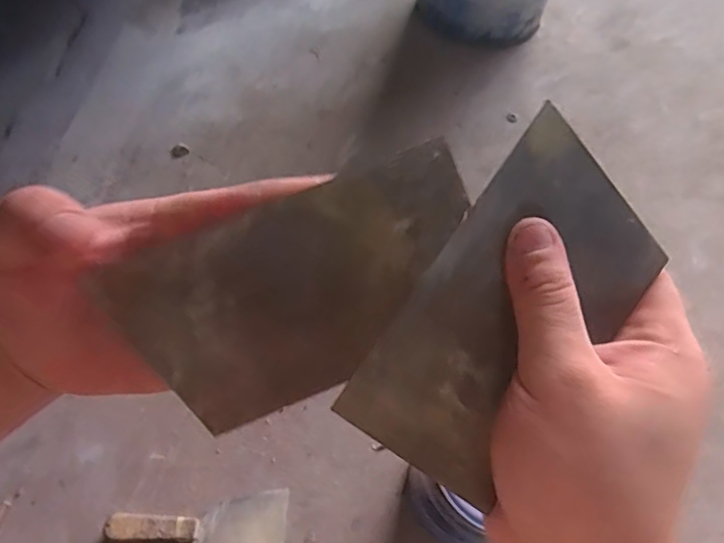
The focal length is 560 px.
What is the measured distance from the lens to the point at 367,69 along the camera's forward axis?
3.642 feet

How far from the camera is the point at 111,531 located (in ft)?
2.079

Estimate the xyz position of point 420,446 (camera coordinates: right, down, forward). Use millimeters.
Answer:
(23, 68, 217)

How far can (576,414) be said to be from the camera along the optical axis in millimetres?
179

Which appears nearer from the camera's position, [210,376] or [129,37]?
[210,376]

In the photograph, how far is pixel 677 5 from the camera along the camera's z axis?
49.57 inches

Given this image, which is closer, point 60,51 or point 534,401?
point 534,401

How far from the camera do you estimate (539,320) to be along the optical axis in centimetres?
19.5

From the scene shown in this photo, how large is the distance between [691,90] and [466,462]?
1.153 m

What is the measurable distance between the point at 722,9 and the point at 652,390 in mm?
1420

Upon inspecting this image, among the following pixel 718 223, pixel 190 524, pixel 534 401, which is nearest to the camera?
pixel 534 401

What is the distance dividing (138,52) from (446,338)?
1102 millimetres

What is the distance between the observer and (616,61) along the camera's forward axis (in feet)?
3.760

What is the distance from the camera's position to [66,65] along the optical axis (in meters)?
1.107

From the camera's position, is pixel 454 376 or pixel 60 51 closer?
pixel 454 376

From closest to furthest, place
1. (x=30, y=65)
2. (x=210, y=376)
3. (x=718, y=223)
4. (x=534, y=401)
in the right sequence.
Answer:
(x=534, y=401)
(x=210, y=376)
(x=718, y=223)
(x=30, y=65)

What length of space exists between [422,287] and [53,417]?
0.662m

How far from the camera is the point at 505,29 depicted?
1110 millimetres

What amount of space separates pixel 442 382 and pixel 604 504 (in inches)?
2.69

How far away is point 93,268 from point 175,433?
1.828 ft

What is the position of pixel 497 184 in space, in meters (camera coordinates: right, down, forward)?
(0.053, -0.034, 0.217)

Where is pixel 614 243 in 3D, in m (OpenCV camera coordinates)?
(0.099, -0.011, 0.219)

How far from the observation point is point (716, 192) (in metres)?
0.966
